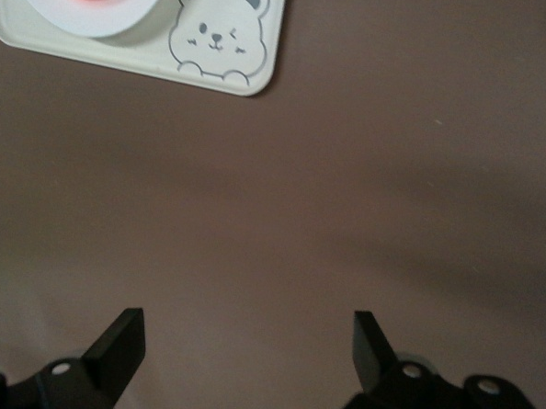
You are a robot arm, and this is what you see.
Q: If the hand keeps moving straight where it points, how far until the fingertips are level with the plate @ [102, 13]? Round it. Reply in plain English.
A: The along-axis distance from the fingertips to the plate @ [102, 13] works out to 28cm.
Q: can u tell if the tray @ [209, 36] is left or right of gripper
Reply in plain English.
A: To grasp the tray @ [209, 36], the jaws have to slide left.
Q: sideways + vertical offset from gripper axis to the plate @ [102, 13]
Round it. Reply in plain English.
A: In the end effector's frame, pointing the fingers straight at the plate @ [102, 13] calls for a shift of 19cm left and 24cm up.
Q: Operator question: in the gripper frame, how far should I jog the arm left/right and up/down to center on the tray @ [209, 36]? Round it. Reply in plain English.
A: Aligning the claw with the tray @ [209, 36] in gripper coordinates takes 6cm left and 20cm up.
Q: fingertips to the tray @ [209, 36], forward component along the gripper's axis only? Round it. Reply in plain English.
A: The axial distance from the jaws to the tray @ [209, 36] is 25cm.
